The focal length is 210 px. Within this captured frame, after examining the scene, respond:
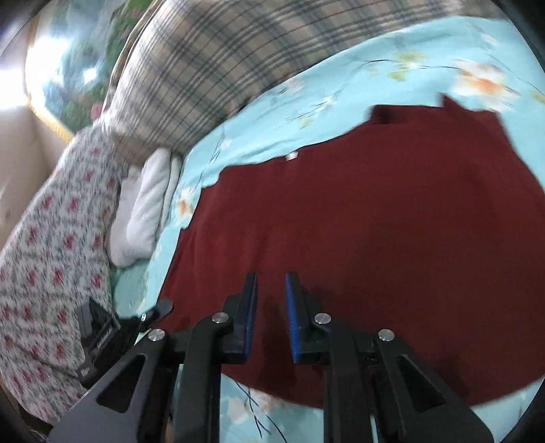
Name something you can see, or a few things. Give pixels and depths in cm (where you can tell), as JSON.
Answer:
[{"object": "flower-print fabric", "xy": [50, 255]}, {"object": "garment", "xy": [375, 221]}, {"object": "white rolled cloth", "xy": [146, 211], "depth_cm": 47.8}]

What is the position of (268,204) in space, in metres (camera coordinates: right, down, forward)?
(-0.002, -0.021, 0.212)

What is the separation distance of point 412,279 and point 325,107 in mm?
258

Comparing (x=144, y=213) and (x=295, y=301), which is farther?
(x=144, y=213)

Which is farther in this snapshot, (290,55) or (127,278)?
(127,278)

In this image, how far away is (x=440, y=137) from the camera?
0.128m

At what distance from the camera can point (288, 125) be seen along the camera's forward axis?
0.302 metres

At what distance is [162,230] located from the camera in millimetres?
492

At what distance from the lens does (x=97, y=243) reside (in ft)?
1.583

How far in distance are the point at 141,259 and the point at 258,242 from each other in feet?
1.570

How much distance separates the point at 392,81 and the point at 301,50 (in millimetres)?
174

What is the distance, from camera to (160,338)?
0.065 metres

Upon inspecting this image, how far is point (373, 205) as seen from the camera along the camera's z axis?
0.137m

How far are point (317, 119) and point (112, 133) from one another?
68.0cm

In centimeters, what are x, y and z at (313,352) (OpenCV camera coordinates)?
(1.6, 4.7, 6.7)

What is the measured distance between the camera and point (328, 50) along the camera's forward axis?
0.843 ft

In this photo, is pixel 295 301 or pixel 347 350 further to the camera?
pixel 295 301

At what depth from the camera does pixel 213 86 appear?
367 mm
